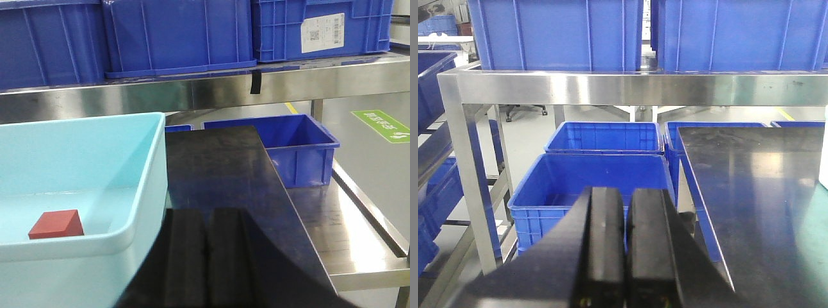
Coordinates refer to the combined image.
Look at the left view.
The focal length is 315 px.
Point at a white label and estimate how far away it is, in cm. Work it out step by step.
Pixel: (323, 33)
Edge pixels: (300, 36), (344, 29)
Size in the image = √((344 - 300)² + (36 - 29)²) = 45 px
True size ≈ 10.0 cm
Depth = focal length · true size / size in the image = 315 · 10.0 / 45 = 70.0 cm
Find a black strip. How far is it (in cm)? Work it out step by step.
Pixel: (255, 82)
Edge pixels: (255, 94), (257, 69)
Size in the image = √((257 - 255)² + (94 - 69)²) = 25 px
True size ≈ 4.4 cm
Depth = focal length · true size / size in the image = 315 · 4.4 / 25 = 55.4 cm
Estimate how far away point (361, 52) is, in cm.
74.8
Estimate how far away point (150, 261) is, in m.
0.086
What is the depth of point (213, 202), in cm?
38.8
